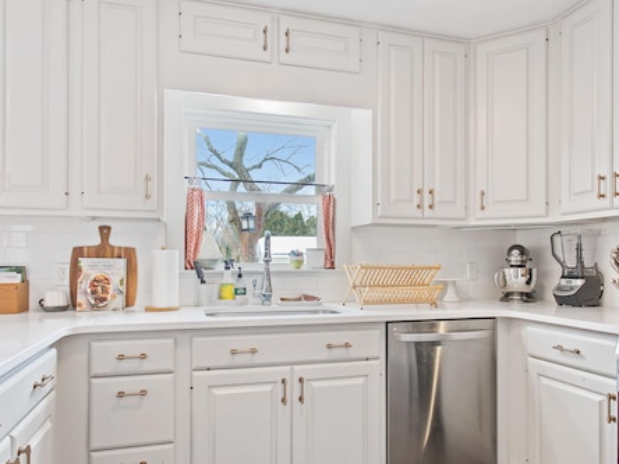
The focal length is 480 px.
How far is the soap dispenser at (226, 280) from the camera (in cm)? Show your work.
Endpoints: (226, 260), (226, 300)
Real span ≈ 21.6 cm
Apparent span = 300 − 260 = 40 px
Depth = focal length × real span / apparent span = 480 × 21.6 / 40 = 259.2 cm
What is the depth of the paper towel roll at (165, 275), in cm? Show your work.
Endpoints: (166, 249), (165, 309)
Real span ≈ 29.4 cm
Apparent span = √((166 − 165)² + (309 − 249)²) = 60 px
Depth = focal length × real span / apparent span = 480 × 29.4 / 60 = 235.2 cm
